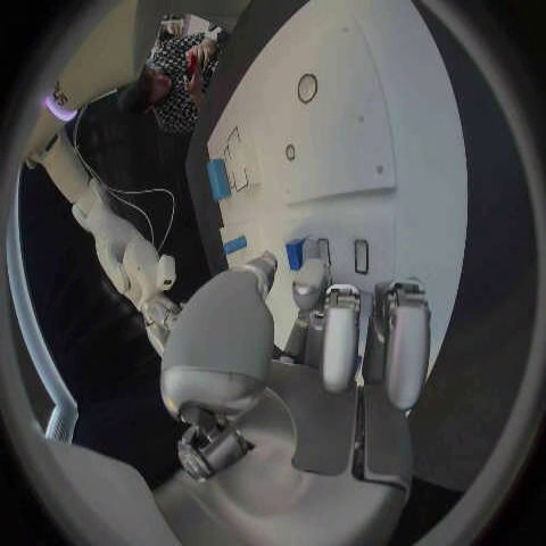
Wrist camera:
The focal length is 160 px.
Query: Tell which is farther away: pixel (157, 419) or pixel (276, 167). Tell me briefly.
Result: Pixel (157, 419), by depth.
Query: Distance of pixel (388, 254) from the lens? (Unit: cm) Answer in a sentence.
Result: Its depth is about 9.5 centimeters.
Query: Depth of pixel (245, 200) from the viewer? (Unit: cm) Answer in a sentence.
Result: That's 23.3 centimeters.
